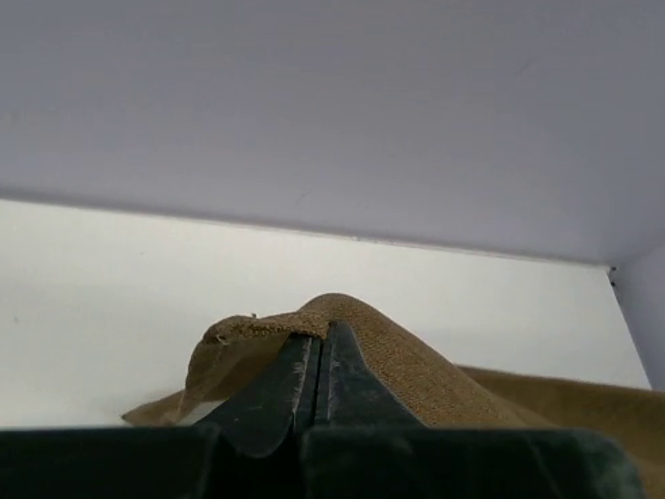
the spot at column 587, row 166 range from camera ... 671 millimeters
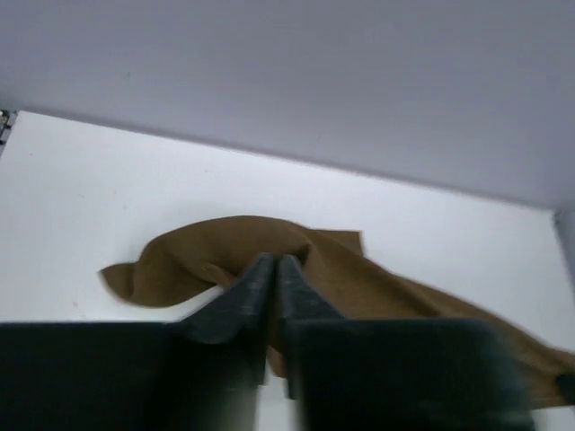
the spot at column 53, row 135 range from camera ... 555 millimeters
